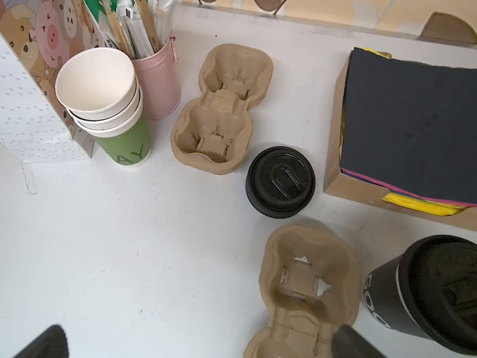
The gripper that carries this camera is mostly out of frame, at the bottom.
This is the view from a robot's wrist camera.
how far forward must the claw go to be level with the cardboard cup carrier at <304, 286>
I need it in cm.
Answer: 18.4 cm
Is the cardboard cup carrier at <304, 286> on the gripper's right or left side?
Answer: right
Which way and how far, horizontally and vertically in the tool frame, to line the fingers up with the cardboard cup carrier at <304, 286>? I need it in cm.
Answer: right 13.5 cm, then down 16.6 cm
